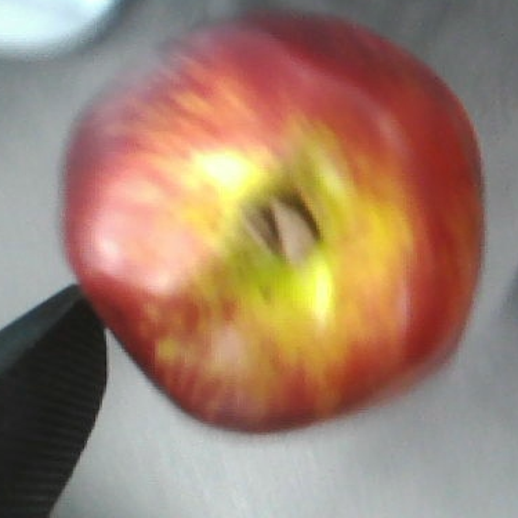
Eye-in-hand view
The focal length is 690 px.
Pointing the fingers straight at the dark-red apple seen at x=275, y=220 calls for a shift of 0.012 m to the left and 0.028 m up.
